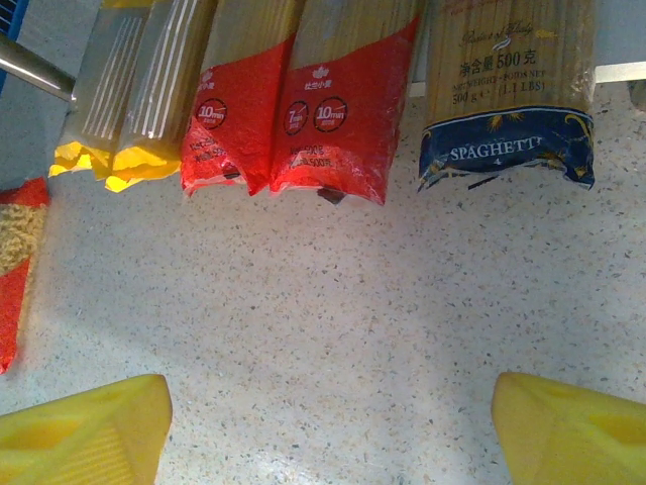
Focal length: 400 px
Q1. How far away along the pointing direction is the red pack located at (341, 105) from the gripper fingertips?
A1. Roughly 158mm

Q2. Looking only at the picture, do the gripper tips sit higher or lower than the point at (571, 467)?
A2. Higher

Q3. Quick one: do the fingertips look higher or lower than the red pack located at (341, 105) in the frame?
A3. Lower

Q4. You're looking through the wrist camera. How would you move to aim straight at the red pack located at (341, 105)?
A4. Right: 7mm / up: 46mm

